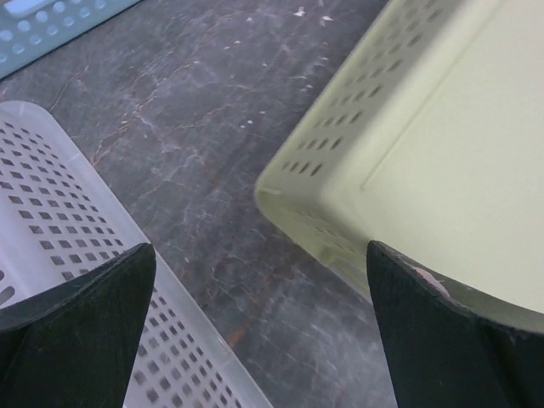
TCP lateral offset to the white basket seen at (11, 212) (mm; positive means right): -126
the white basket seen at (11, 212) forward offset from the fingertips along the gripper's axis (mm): 35
